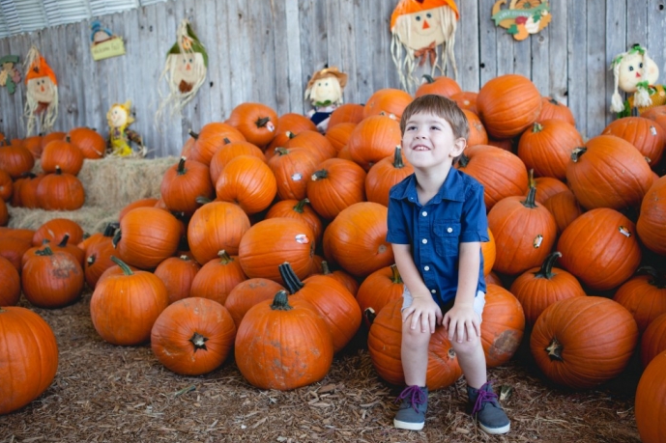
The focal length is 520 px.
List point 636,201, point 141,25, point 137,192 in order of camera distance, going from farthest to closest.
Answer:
point 141,25 > point 137,192 > point 636,201

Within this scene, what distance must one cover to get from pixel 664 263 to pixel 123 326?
2.65 m

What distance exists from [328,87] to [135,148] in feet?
10.4

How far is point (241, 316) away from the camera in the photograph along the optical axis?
2.54 meters

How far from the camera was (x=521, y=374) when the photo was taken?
223cm

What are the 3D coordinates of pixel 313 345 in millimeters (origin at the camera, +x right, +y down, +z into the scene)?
(-79, 509, 2149)

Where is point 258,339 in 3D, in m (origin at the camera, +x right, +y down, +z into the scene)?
(-0.30, 0.48, 2.13)

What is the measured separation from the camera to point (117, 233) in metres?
3.36

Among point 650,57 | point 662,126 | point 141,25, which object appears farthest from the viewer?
point 141,25

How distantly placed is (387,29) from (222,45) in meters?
2.08

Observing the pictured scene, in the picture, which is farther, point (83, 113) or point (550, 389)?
point (83, 113)

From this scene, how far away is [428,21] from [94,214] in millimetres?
3938

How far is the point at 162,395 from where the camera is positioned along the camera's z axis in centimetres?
219

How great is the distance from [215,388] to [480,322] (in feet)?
3.75

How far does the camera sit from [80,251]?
12.9 feet

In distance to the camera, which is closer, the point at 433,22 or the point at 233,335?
the point at 233,335

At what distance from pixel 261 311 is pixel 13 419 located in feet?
3.41

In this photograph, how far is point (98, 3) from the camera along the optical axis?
23.5ft

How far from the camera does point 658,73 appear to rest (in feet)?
14.4

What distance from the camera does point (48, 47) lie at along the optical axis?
25.6 feet

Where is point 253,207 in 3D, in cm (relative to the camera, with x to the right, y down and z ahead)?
(-48, -8, 319)

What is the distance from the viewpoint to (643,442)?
159cm

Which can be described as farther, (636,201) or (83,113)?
(83,113)
